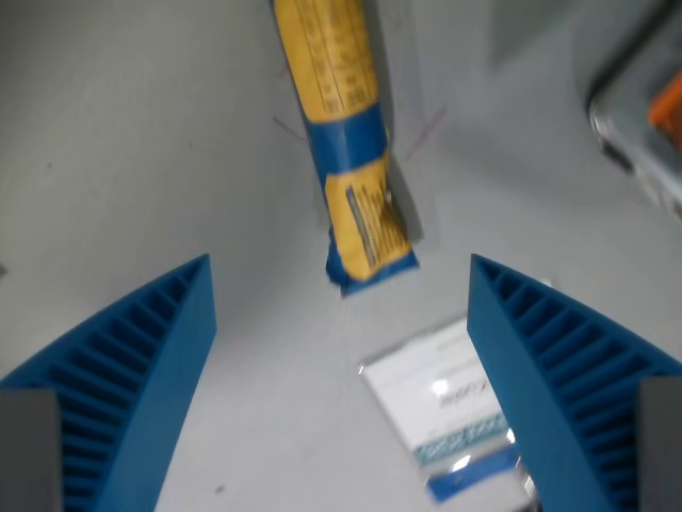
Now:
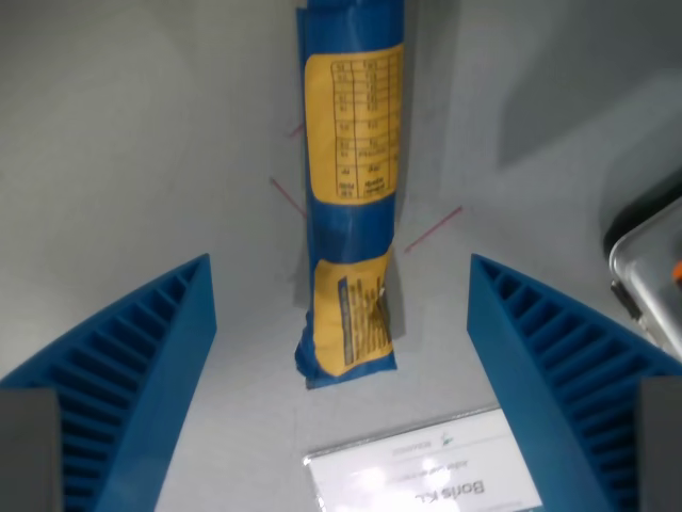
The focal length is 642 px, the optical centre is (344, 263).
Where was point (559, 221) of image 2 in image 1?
[540, 97]
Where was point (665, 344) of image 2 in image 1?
[663, 191]
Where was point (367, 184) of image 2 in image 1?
[348, 96]
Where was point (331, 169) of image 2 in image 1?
[315, 90]
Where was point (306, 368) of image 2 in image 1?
[337, 279]
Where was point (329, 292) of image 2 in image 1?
[341, 203]
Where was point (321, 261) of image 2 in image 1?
[328, 177]
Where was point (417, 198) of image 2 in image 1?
[404, 106]
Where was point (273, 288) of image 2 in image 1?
[296, 217]
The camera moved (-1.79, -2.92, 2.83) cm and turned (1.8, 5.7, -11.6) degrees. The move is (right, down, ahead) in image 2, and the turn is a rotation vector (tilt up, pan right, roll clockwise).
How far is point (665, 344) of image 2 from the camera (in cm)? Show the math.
In image 1: (663, 191)
Lens distortion: small
With the camera's turn undone = (663, 191) rotated by (-1.8, -5.7, 11.6) degrees = (592, 270)
Parallax in y = 270 - 344 = -74 px
Pixels from centre = 270 - 263 = 7 px
Depth = (focal length × move down - pixels from centre × move ahead) / parallax = (642 × (-2.92) - 7 × 2.83) / (-74) = (-1874.64 - 19.81) / (-74) = -1894.45 / (-74) = 25.6 cm
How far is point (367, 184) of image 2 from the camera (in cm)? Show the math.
In image 1: (348, 96)
Lens distortion: small
With the camera's turn undone = (348, 96) rotated by (-1.8, -5.7, 11.6) degrees = (316, 115)
Parallax in y = 115 - 184 = -69 px
Pixels from centre = 115 - 263 = -148 px
Depth = (focal length × move down - pixels from centre × move ahead) / parallax = (642 × (-2.92) - (-148) × 2.83) / (-69) = (-1874.64 - (-418.84)) / (-69) = -1455.8 / (-69) = 21.1 cm
